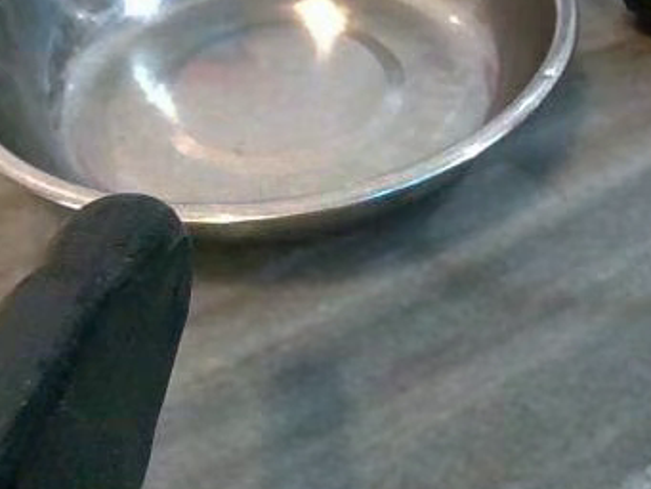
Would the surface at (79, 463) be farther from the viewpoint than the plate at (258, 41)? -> nope
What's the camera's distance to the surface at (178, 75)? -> Looks like 21.6 cm.
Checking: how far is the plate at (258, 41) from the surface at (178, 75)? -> Roughly 2.6 cm.
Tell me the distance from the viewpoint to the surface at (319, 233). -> I'd say 17.9 cm.
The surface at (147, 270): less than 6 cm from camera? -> nope
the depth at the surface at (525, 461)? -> The camera is 13.9 cm from the surface at (525, 461).
